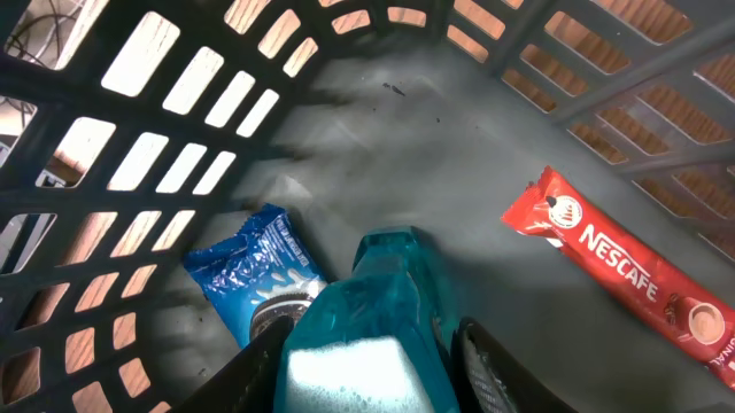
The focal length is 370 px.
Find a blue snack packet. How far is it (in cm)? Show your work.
Pixel: (256, 274)
Edges: (213, 305), (305, 248)
Size in pixels = sqrt((305 - 213)^2 + (305 - 248)^2) = 108 px
Actual size ≈ 5.5 cm
Distance = focal length * actual size / size in pixels = 370 * 5.5 / 108 = 18.8 cm
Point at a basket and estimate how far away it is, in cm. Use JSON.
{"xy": [376, 114], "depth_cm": 18.9}
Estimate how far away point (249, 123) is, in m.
0.169
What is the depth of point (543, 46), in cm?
12.8
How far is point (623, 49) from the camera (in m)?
0.105
